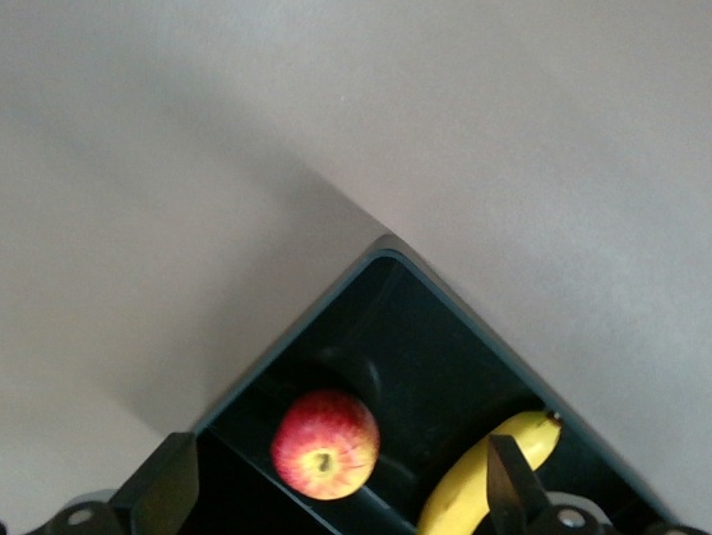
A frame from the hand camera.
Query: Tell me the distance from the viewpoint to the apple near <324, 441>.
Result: 0.327 m
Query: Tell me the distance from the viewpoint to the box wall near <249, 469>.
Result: 0.409 m
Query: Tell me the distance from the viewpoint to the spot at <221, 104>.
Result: 0.343 m
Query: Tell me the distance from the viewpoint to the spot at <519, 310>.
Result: 0.361 m
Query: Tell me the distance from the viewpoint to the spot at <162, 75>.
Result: 0.341 m
